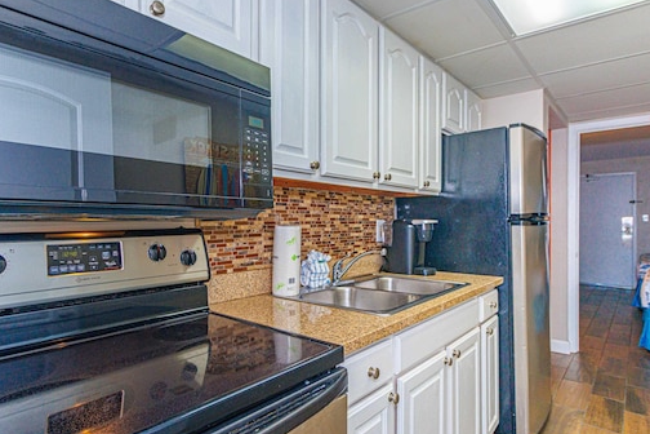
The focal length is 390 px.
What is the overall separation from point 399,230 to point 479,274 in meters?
0.49

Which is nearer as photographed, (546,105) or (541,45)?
(541,45)

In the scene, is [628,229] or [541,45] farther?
[628,229]

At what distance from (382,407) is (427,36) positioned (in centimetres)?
173

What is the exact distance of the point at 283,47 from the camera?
1314 millimetres

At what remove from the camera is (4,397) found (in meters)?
0.62

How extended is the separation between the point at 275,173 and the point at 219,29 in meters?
0.45

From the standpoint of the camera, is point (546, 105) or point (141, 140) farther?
point (546, 105)

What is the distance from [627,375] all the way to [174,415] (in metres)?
3.66

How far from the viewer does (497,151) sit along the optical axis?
2.14 meters

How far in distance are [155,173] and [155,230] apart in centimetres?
32

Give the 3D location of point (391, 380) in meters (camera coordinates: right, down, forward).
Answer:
(0.21, 0.52, 1.23)

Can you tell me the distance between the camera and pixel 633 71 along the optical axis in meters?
2.57

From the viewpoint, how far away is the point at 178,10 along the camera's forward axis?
101 centimetres

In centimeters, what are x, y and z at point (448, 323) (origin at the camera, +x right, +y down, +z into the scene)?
(49, 42, 156)

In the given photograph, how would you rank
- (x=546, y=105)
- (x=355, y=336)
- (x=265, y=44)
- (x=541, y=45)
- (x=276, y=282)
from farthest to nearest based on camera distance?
1. (x=546, y=105)
2. (x=541, y=45)
3. (x=276, y=282)
4. (x=265, y=44)
5. (x=355, y=336)

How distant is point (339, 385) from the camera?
2.92 ft

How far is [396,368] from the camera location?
4.12 feet

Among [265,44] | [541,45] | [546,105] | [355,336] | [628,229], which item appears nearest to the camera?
[355,336]

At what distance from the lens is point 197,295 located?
48.0 inches

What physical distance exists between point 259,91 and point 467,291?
122 centimetres

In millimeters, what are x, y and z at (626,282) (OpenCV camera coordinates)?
(4968, 1088, 6654)

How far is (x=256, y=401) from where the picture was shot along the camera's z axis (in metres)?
0.69
